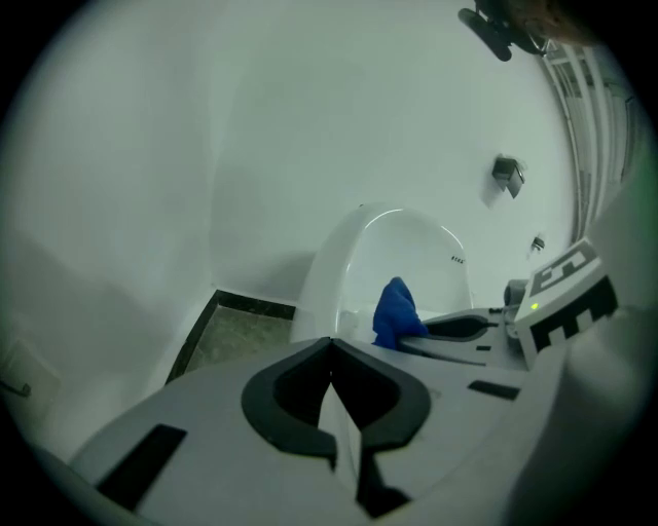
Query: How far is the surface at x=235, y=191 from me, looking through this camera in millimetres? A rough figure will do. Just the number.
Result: 425
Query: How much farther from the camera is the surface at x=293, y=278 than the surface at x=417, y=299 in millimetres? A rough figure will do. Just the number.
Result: 291
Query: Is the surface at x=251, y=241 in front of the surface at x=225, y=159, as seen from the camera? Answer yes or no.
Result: no
